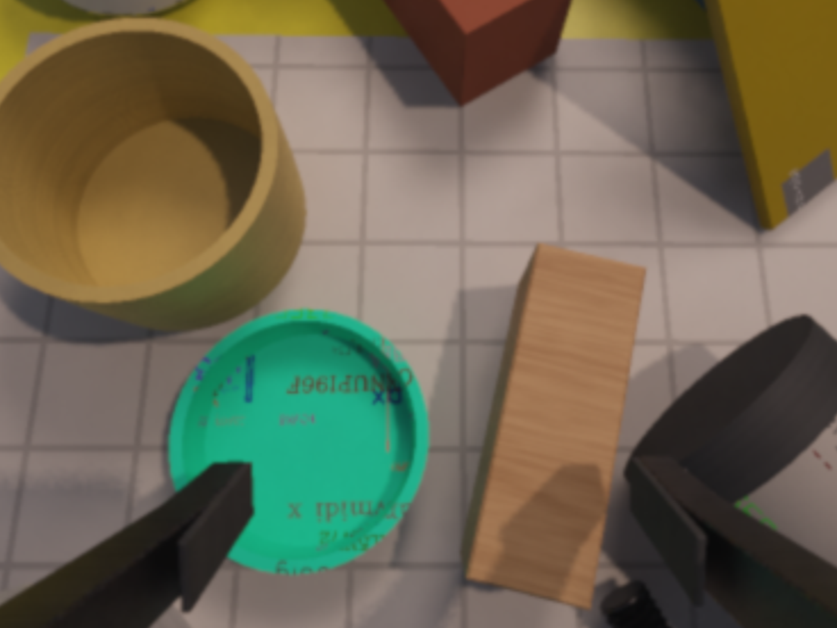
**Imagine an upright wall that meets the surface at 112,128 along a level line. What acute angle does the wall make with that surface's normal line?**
86 deg

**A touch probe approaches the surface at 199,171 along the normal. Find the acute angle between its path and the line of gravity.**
0 deg

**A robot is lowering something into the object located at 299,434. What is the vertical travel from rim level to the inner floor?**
14mm

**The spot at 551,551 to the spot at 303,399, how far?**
93mm

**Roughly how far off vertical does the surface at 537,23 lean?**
0 deg

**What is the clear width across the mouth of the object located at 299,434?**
70mm

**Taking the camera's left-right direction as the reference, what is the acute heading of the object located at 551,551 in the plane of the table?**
76 deg

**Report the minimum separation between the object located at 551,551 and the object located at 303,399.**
17mm

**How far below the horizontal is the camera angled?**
77 deg

